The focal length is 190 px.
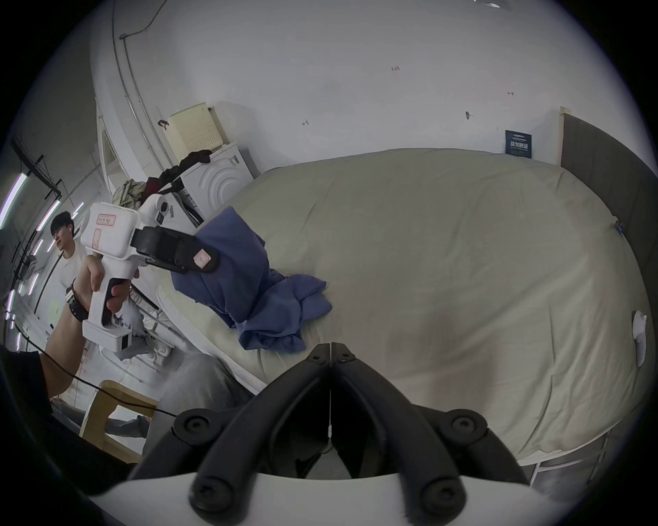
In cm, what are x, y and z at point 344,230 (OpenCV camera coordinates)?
(3.9, -8.4, 49.3)

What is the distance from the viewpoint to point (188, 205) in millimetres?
1081

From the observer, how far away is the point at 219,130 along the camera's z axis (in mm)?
1293

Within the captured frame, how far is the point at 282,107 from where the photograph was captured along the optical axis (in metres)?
1.02

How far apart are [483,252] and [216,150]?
1.84 metres

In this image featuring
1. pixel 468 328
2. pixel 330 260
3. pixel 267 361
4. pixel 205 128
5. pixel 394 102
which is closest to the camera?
pixel 468 328

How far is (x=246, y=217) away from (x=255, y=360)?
2.079ft

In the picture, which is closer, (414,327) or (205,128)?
(414,327)

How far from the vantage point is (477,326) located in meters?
0.23

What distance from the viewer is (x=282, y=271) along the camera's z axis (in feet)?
1.50

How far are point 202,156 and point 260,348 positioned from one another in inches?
53.91

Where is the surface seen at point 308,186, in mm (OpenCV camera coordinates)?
(-91, -338, 806)

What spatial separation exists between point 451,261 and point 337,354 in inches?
13.11

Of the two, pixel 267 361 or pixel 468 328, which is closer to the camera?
pixel 468 328

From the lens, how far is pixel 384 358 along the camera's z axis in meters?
0.25

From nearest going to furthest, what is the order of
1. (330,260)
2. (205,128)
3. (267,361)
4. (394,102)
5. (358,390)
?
(358,390)
(267,361)
(330,260)
(394,102)
(205,128)

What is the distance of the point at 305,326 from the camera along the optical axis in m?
0.34

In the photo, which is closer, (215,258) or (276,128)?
(215,258)

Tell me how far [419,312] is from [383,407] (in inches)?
10.53

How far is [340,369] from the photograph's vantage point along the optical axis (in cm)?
7.6

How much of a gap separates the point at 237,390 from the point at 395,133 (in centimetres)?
130.4

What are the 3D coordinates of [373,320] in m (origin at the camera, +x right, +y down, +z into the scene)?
(0.071, 0.093, 0.302)

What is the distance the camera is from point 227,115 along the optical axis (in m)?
1.18
